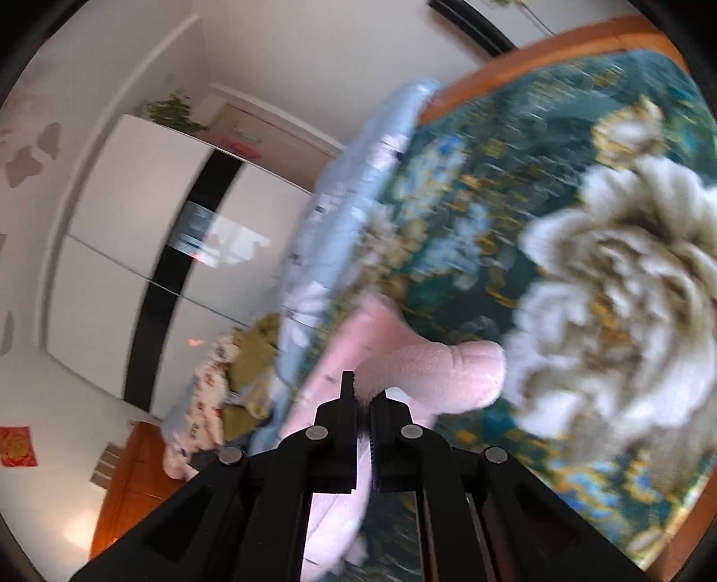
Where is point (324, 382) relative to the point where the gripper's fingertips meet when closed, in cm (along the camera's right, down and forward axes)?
(-5.3, 7.7, 27.8)

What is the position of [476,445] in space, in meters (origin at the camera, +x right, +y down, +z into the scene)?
(0.096, 0.112, 0.188)

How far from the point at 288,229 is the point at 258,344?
4.483 ft

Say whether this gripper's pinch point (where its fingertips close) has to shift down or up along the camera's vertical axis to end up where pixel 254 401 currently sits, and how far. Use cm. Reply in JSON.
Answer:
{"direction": "down", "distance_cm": 18.6}

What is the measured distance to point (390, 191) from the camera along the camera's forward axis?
0.577 m

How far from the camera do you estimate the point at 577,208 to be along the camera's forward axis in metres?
0.170

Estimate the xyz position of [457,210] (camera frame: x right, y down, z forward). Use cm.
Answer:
(13.3, -13.0, 33.3)

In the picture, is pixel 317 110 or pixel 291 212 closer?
pixel 291 212

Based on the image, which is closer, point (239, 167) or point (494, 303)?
point (494, 303)

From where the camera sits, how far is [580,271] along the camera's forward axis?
16.0 centimetres

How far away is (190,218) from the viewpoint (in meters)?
1.523

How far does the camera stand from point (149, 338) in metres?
1.570

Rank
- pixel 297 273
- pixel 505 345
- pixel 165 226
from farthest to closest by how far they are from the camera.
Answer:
pixel 165 226 → pixel 297 273 → pixel 505 345

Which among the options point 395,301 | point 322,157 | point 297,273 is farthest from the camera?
point 322,157

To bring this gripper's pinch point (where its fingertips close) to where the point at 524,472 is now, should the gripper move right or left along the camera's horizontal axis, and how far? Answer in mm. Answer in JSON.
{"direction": "right", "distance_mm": 44}

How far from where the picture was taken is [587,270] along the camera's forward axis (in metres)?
0.154

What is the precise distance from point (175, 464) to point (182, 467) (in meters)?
0.046

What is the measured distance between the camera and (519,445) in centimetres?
15.6

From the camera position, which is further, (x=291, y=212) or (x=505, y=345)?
(x=291, y=212)

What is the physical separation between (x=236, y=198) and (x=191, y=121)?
0.979 m

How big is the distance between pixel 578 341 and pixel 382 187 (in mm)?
553

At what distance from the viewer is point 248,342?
0.619m

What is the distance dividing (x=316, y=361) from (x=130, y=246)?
1.795 m

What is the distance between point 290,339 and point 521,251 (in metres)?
0.513

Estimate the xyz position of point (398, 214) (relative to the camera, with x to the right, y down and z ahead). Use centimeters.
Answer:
(7.6, -17.6, 49.2)

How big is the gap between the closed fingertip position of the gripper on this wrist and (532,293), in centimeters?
16.7

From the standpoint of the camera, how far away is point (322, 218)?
31.63 inches
